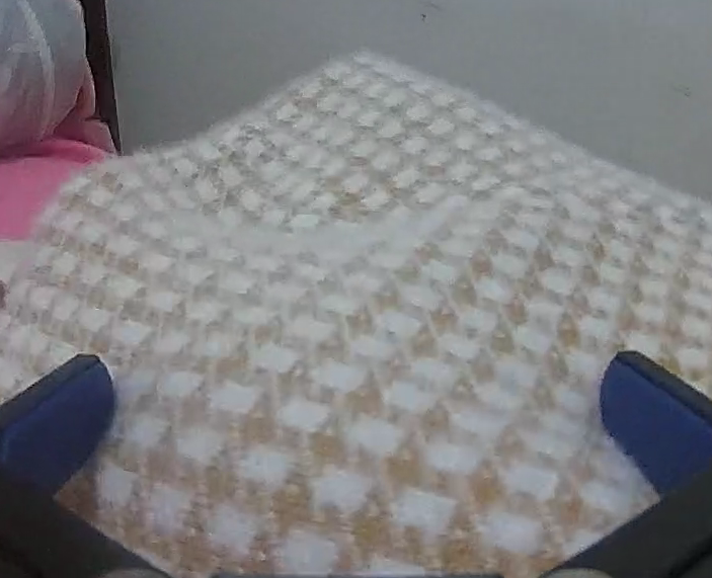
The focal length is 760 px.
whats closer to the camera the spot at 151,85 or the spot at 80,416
The spot at 80,416
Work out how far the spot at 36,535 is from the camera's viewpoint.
7.3 cm
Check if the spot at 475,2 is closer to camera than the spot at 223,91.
Yes
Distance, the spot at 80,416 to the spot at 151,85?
159.3 cm
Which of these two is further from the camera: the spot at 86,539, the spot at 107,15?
The spot at 107,15
